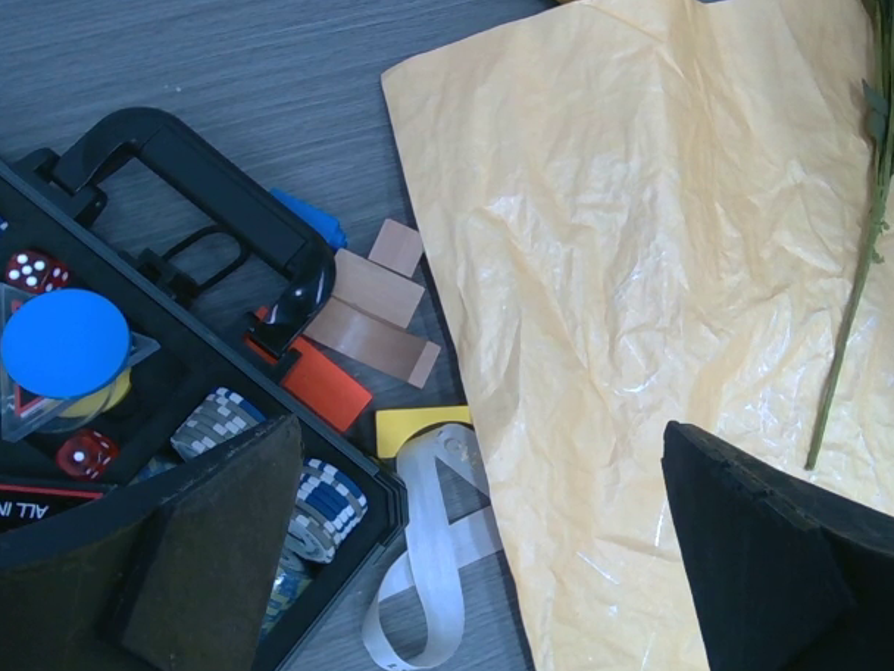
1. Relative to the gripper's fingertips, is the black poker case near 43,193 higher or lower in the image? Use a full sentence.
The black poker case near 43,193 is higher in the image.
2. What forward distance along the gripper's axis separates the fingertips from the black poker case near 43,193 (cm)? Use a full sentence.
The black poker case near 43,193 lies ahead of the gripper tips, along the gripper axis, by 16.1 centimetres.
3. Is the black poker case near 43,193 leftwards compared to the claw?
yep
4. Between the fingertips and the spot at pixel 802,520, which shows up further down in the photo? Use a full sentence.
In the photo, the spot at pixel 802,520 appears further down.
